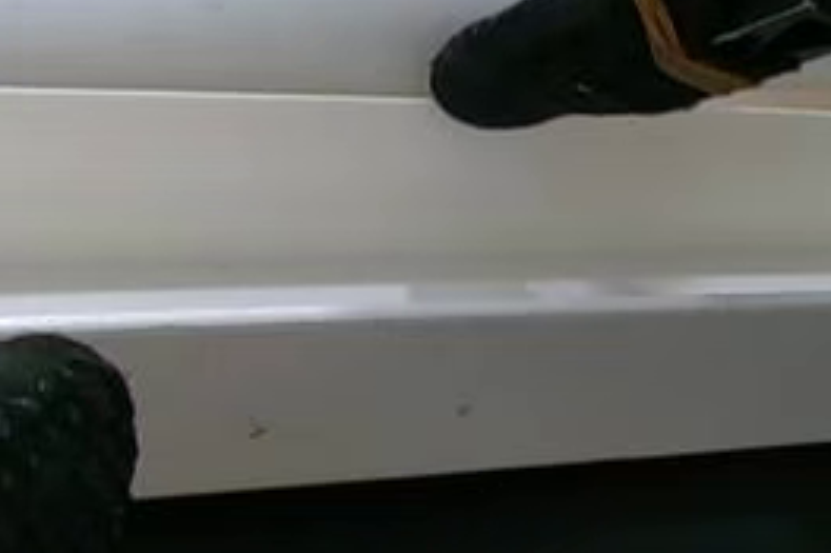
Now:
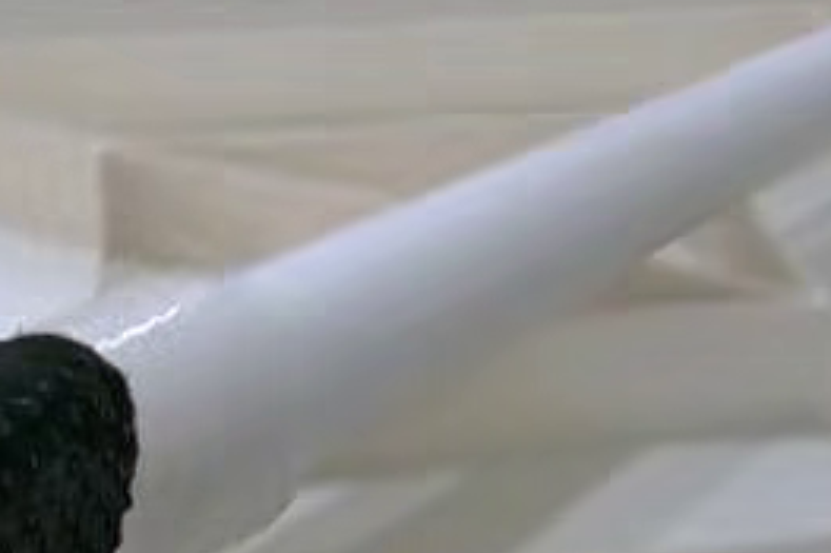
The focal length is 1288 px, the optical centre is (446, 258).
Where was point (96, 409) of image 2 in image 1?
on the gripper
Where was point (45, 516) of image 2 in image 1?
on the gripper
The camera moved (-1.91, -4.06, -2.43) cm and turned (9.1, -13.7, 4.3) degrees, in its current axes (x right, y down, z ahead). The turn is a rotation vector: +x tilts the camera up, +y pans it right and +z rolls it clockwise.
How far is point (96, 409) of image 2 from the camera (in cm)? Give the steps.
In image 1: it moves with the camera, so can't triangulate
Depth by eye ≈ 9.6 cm
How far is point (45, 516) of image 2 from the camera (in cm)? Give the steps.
In image 1: it moves with the camera, so can't triangulate
Depth by eye ≈ 8.4 cm
